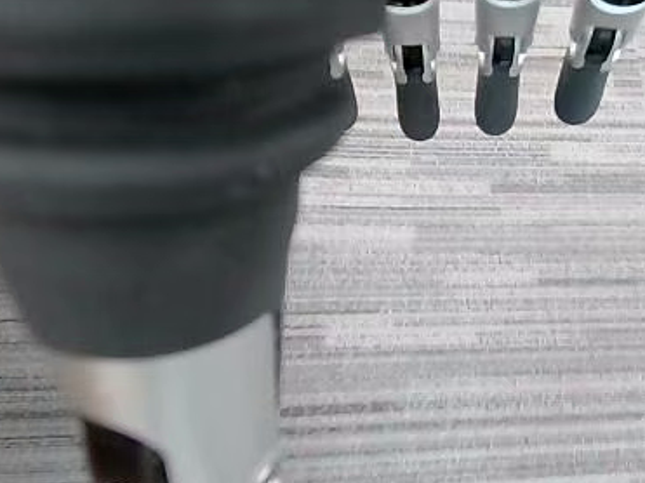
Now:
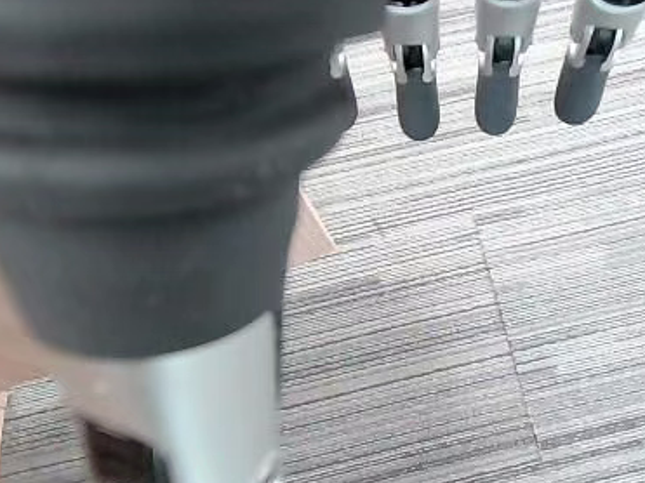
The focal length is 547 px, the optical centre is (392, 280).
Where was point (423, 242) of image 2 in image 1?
hidden
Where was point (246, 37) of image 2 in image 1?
on the gripper
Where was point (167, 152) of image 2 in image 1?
on the gripper
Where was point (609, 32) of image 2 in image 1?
on the gripper
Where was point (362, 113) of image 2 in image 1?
hidden
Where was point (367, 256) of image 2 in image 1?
hidden
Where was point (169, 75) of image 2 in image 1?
on the gripper
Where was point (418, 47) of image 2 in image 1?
on the gripper
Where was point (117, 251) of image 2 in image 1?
on the gripper
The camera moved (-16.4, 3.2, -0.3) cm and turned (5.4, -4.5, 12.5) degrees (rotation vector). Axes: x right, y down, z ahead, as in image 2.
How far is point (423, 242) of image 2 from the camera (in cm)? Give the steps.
In image 1: hidden, so can't triangulate
Depth by eye ≈ 60.7 cm
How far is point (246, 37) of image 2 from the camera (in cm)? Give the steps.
In image 1: it moves with the camera, so can't triangulate
Depth by eye ≈ 5.3 cm
